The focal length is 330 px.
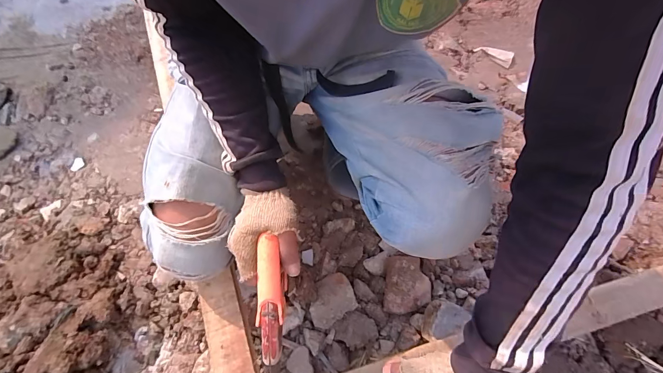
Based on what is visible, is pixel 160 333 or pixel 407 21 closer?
pixel 407 21

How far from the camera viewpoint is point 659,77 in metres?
0.176

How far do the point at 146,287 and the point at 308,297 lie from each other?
30.8cm

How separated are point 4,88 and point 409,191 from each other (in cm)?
106.0

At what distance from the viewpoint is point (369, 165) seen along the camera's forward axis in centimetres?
33.7

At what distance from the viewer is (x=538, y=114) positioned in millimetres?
236

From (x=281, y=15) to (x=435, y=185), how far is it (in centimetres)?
20.4

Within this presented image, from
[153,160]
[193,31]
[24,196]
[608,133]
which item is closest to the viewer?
[608,133]

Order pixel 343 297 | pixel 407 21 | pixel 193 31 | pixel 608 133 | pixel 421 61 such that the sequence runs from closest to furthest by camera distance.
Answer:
pixel 608 133 → pixel 407 21 → pixel 193 31 → pixel 421 61 → pixel 343 297

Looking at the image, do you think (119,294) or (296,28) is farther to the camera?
(119,294)

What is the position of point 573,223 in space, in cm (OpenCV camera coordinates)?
(16.8, 2.6, 23.1)

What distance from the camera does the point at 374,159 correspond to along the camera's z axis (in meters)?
0.337

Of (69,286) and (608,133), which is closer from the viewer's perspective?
(608,133)

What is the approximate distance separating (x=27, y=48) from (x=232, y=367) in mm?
1020

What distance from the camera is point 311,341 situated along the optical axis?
0.568 metres

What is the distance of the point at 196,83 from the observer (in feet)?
1.269

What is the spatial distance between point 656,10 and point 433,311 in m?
0.487

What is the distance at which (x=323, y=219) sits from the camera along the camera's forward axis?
662mm

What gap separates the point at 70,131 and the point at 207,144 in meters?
0.596

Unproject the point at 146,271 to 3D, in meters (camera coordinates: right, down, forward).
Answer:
(-0.352, 0.161, 0.629)

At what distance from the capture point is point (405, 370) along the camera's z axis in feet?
1.329

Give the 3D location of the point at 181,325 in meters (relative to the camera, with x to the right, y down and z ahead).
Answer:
(-0.268, 0.249, 0.593)

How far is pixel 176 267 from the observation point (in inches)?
16.69
